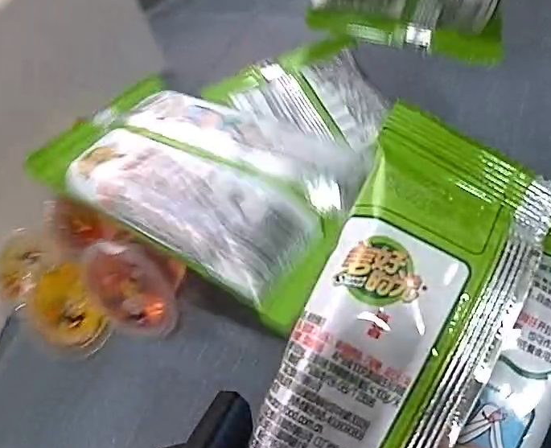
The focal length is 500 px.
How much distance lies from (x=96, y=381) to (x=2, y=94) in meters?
0.148

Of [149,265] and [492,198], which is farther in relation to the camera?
[149,265]

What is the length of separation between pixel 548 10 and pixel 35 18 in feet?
1.005

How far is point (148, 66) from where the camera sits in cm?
31.6

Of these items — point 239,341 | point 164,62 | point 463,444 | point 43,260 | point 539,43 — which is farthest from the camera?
point 164,62

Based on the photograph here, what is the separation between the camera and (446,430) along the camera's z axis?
0.080 m

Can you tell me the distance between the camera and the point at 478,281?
0.288 ft

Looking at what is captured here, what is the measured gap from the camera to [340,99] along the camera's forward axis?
0.199m

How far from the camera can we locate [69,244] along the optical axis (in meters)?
0.216

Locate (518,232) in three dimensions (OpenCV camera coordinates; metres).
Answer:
(0.047, 0.001, 0.089)

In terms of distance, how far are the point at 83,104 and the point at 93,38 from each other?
4.0 centimetres

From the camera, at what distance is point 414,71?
0.254 meters

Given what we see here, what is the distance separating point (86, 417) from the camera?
18.9 cm

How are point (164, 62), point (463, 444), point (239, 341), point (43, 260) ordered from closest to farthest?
point (463, 444) < point (239, 341) < point (43, 260) < point (164, 62)

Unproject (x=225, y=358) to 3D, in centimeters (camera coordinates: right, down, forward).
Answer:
(-2.0, 5.1, 18.5)

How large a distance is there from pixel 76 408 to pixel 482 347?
0.579 feet

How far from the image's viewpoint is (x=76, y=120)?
0.272 metres

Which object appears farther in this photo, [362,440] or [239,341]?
[239,341]

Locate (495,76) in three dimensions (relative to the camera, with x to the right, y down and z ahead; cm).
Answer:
(11.2, -8.1, 23.5)

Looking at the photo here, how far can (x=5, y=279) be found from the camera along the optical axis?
0.213 m

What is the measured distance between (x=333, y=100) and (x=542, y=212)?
0.405 feet

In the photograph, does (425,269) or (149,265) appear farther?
(149,265)
